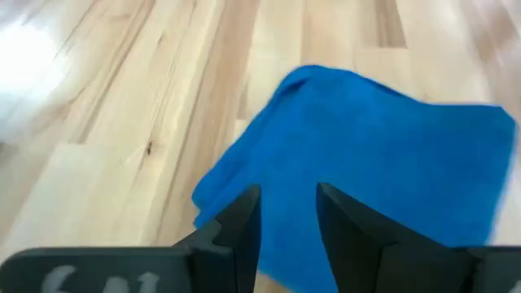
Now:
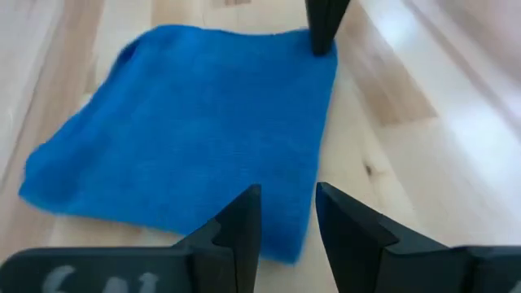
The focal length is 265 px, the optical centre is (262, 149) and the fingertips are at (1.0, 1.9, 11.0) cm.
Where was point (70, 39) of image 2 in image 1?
[225, 53]
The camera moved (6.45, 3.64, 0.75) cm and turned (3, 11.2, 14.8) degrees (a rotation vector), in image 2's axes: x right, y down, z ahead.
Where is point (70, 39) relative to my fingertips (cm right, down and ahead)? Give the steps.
Match in image 1: (225, 53)
Lens distortion: small
With the camera's turn undone = (225, 53) rotated by (-3, -11.2, -14.8) degrees = (149, 83)
Disparity in x = 149 - 70 = 79 px
Pixels from centre = 149 - 262 = -113 px
Depth = (focal length * move right - pixels from centre * move ahead) / disparity = (265 * 6.45 - (-113) * 0.75) / 79 = (1709.25 - (-84.75)) / 79 = 1794 / 79 = 22.7 cm
Right of the camera ~ -16.8 cm
Down from the camera ~ -9.6 cm
Offset = (right, down, depth) - fingertips = (-16.8, -9.6, 22.7) - (1.0, 1.9, 11.0) = (-17.8, -11.5, 11.7) cm
Would closing now pinch that exact spot? no
